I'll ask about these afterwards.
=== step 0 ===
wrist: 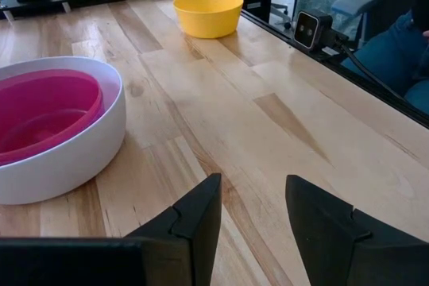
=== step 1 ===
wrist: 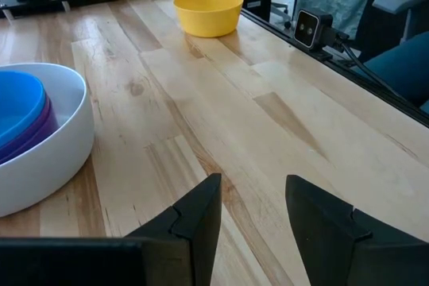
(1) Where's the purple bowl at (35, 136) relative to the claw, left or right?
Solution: left
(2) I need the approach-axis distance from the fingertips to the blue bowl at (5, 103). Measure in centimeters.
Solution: 15.1 cm
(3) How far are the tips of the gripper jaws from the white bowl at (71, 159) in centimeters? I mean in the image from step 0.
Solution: 15.5 cm
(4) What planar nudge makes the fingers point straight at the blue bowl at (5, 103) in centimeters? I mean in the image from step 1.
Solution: left by 23.4 cm / up by 0.9 cm
